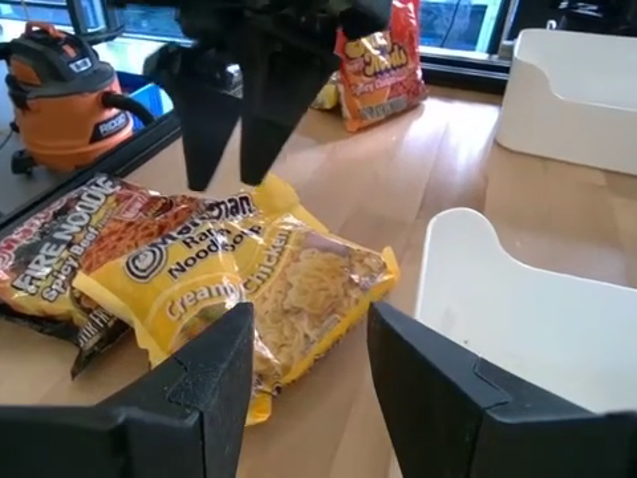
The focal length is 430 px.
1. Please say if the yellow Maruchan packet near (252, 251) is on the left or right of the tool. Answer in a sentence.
To reach the yellow Maruchan packet near (252, 251), the hand has to go left.
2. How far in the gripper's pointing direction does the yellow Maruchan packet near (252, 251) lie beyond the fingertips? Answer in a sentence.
The fingertips would draw level with the yellow Maruchan packet near (252, 251) after a forward move of 11.7cm.
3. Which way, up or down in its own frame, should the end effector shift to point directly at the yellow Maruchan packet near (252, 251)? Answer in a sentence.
For pointing at the yellow Maruchan packet near (252, 251), the required vertical shift in the gripper frame is down.
